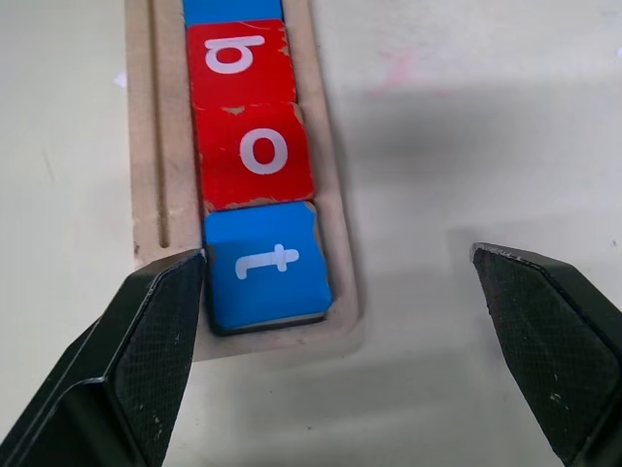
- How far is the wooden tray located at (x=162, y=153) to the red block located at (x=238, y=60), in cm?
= 3.8
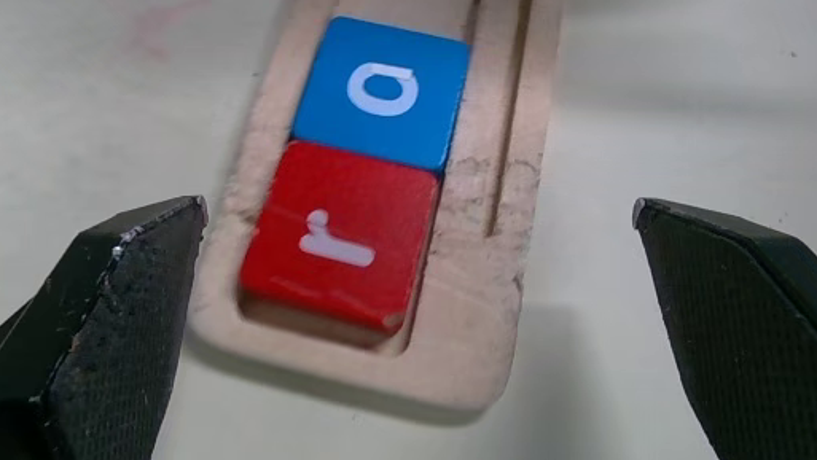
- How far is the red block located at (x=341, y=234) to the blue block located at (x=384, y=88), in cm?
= 3.9
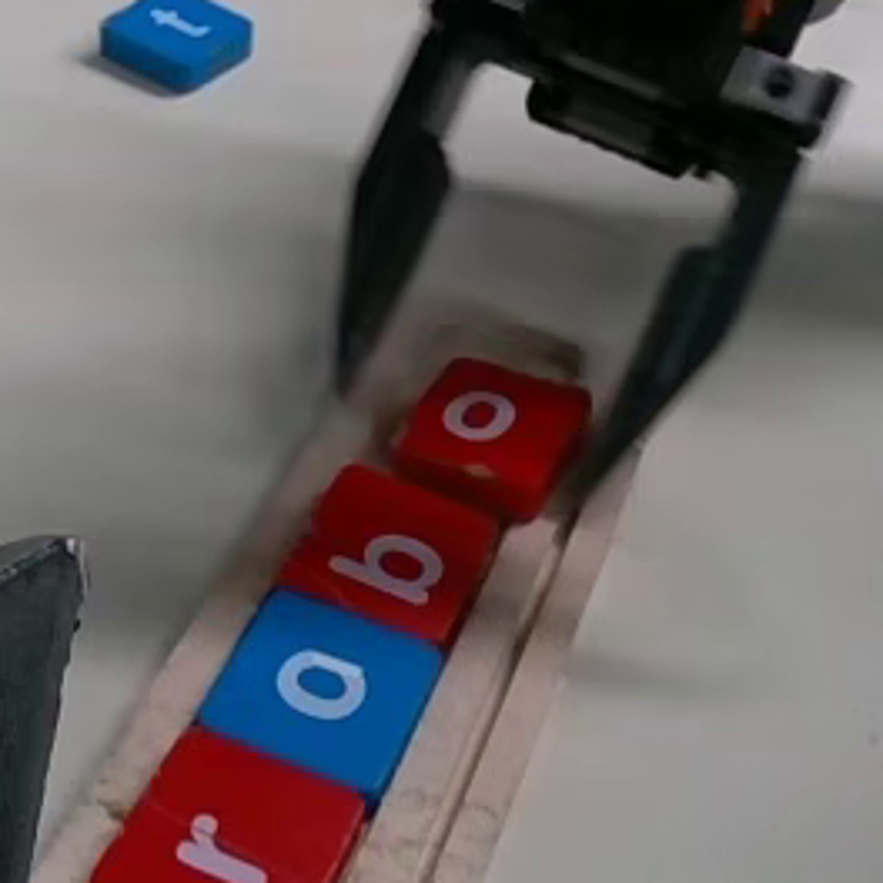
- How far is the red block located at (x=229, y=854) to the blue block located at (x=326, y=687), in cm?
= 3.5
